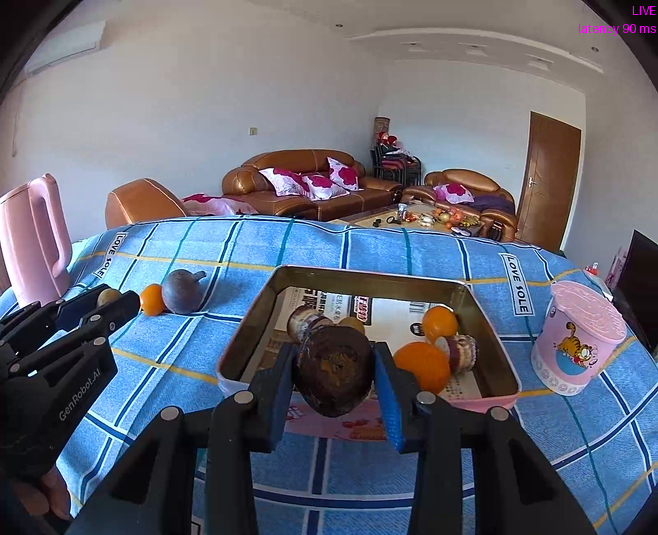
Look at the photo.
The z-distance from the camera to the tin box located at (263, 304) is 21.8 cm.
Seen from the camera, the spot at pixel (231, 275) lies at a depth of 29.2 cm.
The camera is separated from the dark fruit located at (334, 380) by 9.9 cm.
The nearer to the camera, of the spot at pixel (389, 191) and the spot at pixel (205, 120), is the spot at pixel (205, 120).
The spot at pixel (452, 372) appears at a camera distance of 17.5 cm.
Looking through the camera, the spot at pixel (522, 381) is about 17.8 cm away.
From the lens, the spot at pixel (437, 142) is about 330.7 cm away.
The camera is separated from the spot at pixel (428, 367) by 16.1 cm.
